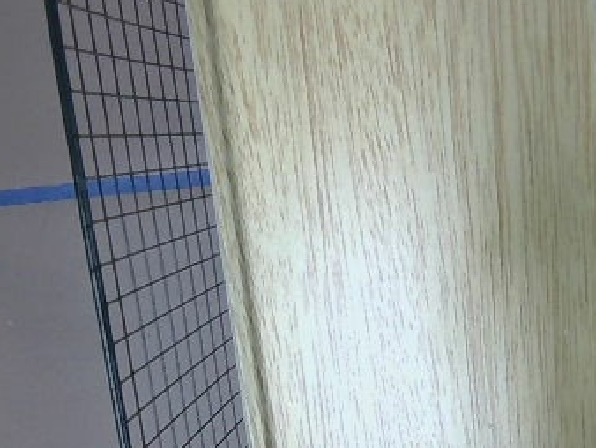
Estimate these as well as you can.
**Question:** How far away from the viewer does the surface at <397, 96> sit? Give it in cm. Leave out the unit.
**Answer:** 32.2

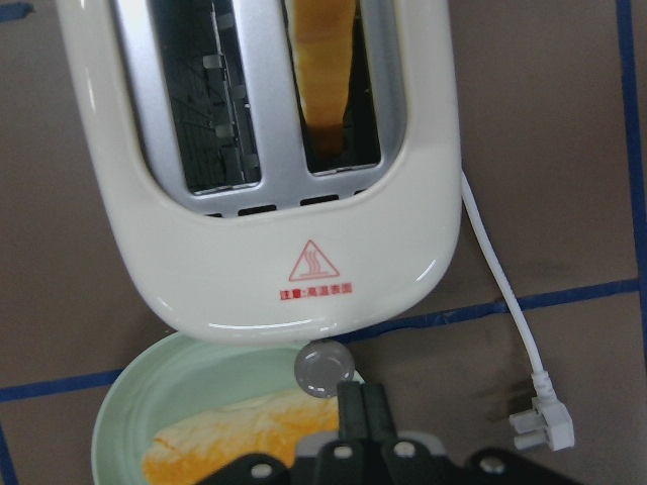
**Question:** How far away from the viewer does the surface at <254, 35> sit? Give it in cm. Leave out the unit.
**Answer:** 15.5

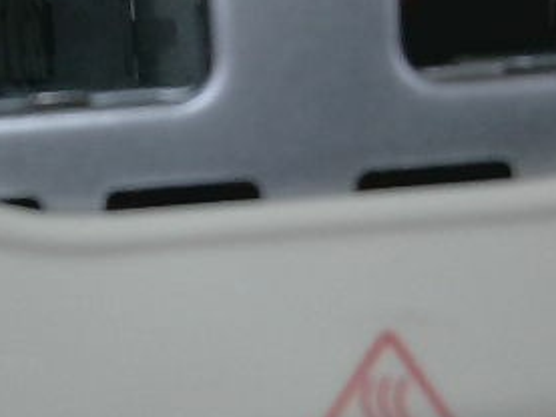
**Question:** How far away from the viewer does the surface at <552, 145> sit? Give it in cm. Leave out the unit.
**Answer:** 8.2

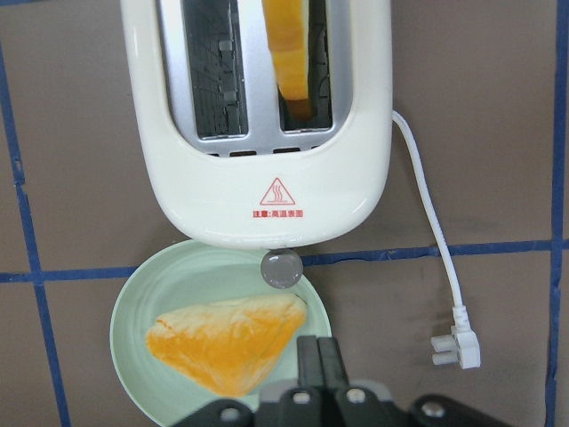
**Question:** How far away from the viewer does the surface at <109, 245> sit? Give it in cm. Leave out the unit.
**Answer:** 38.3

